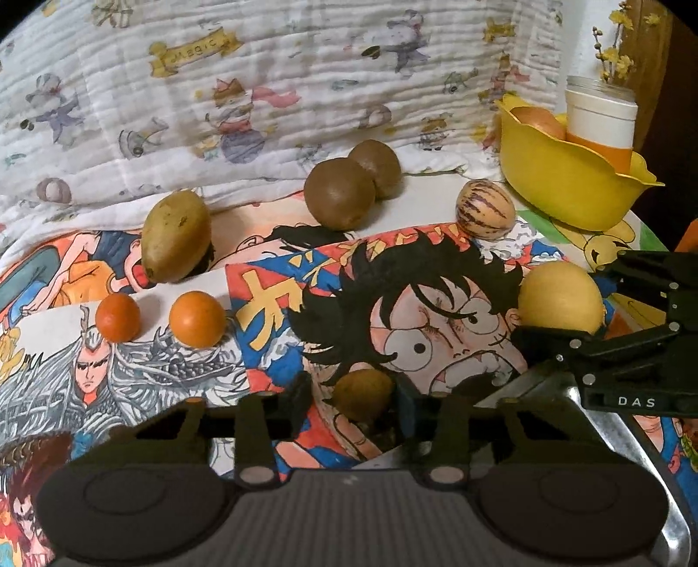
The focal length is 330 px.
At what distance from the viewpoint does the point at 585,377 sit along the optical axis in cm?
13.0

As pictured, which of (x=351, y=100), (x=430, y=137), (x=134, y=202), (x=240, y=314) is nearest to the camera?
(x=240, y=314)

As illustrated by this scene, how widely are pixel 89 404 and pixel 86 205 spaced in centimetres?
18.2

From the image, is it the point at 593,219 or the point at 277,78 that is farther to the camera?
the point at 593,219

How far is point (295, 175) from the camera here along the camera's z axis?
286 mm

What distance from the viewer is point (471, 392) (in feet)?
0.56

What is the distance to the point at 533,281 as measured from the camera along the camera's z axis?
18.2 cm

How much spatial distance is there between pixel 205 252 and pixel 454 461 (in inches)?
8.59

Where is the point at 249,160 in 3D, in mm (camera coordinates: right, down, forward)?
(-91, -127, 257)

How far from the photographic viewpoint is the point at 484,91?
29.7 centimetres

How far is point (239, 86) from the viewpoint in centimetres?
20.5

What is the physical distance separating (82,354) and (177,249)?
0.340 feet

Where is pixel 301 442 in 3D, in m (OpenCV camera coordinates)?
(-0.026, 0.070, 0.151)

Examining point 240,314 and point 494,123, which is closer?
point 240,314

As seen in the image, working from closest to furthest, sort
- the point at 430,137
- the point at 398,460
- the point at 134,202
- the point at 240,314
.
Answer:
the point at 398,460 → the point at 240,314 → the point at 134,202 → the point at 430,137

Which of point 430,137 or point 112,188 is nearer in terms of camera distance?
point 112,188

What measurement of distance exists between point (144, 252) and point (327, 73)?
20.7 cm

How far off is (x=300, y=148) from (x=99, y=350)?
0.787ft

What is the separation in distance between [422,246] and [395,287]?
0.05m

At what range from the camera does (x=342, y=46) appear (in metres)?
0.21

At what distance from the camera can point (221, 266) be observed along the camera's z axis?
23.0 cm

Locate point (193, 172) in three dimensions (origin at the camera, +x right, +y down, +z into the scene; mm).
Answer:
(-137, -113, 238)

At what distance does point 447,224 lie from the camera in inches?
11.06
